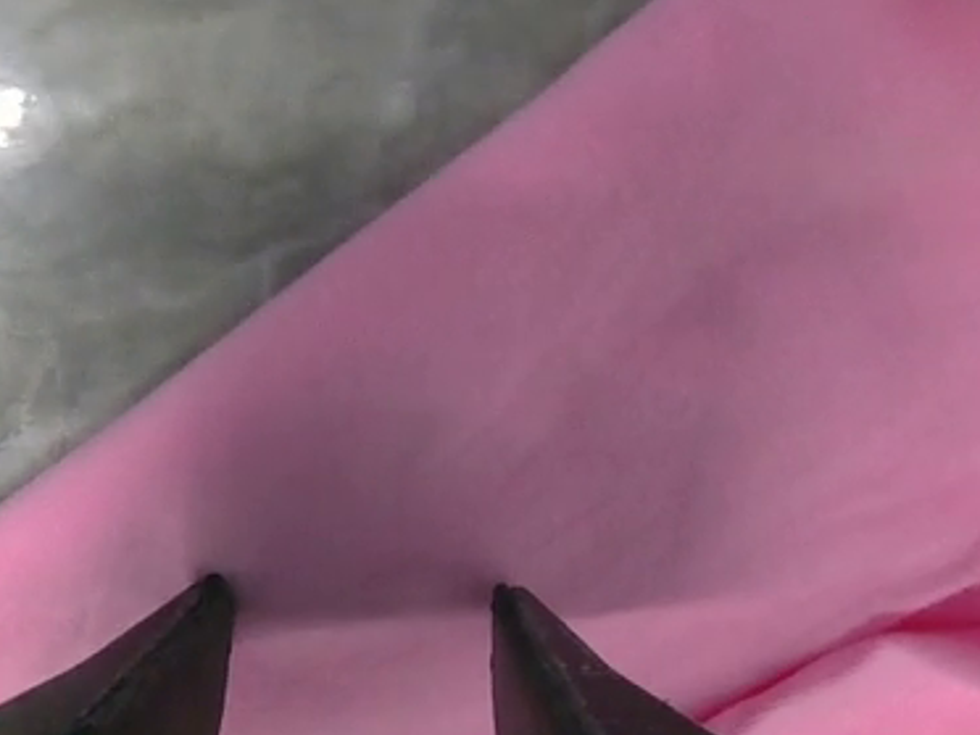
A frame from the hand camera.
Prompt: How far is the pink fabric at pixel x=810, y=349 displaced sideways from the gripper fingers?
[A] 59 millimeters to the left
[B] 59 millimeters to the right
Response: [B]

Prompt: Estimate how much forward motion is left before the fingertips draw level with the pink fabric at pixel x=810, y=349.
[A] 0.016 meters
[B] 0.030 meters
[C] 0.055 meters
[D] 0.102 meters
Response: [A]

